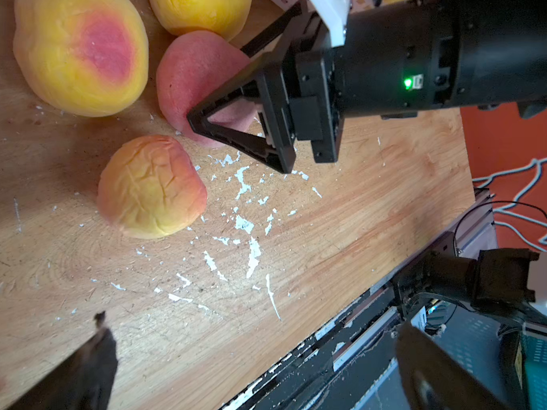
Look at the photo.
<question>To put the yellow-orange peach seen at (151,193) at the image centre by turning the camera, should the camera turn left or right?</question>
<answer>left</answer>
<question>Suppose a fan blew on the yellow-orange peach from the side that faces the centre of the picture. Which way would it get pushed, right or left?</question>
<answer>left</answer>
